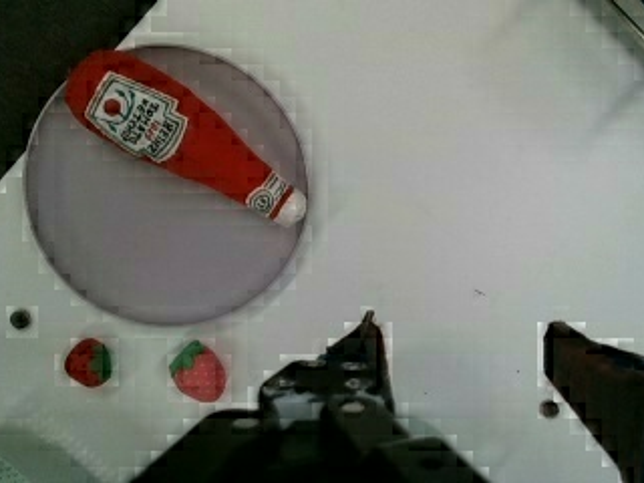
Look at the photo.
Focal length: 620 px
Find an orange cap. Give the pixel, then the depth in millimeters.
This photo doesn't show any orange cap.

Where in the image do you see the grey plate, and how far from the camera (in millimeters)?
(162, 250), 547 millimeters

